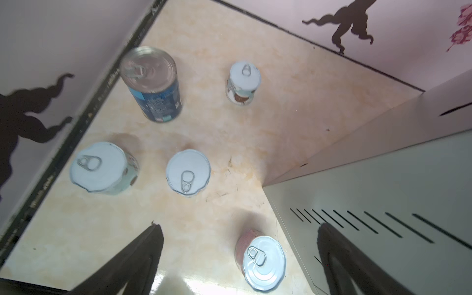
In the left-right direction, how far is the tall blue can near x=148, y=69 from the fingers?
A. left by 15 cm
B. right by 15 cm
A. left by 15 cm
How far does the hand have to reach forward to get level with the tall blue can near x=148, y=69?
A. 24 cm
B. 84 cm
C. 45 cm
A. 24 cm
Left or right: where is the pink-labelled short can near x=259, y=255 relative to the jaws?
A. left
B. right
B. right
How far ahead of the fingertips, along the gripper's axis, is the pink-labelled short can near x=259, y=255?
A. 1 cm
B. 5 cm
C. 3 cm
D. 10 cm
D. 10 cm
How far above or below the gripper's pointing line does the pink-labelled short can near x=259, y=255 sit in the in-hand camera?
A. up by 19 cm
B. down by 19 cm
B. down by 19 cm
